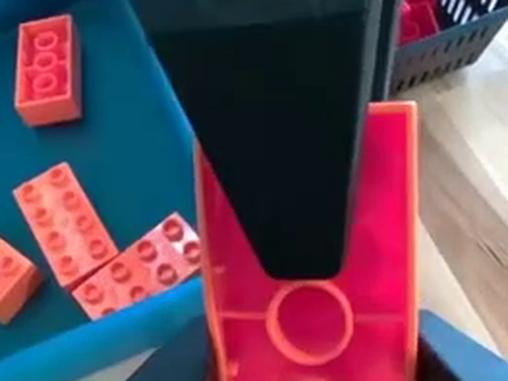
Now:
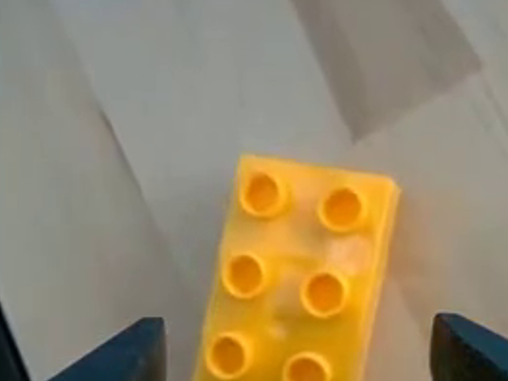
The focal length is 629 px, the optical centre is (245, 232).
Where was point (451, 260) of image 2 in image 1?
out of view
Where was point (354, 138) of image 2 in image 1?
out of view
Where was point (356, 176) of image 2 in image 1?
out of view
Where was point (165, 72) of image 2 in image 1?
out of view
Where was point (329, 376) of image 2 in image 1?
out of view
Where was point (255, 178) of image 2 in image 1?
out of view
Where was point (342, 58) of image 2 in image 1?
out of view
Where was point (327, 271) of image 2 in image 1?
out of view
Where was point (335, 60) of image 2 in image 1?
out of view
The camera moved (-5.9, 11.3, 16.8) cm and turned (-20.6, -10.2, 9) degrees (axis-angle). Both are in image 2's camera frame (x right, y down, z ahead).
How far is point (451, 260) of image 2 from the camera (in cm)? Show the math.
Same point in image 1: out of view, so can't triangulate
Estimated depth ≈ 12.9 cm
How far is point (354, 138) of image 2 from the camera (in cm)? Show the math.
Same point in image 1: out of view, so can't triangulate
Estimated depth ≈ 13.8 cm
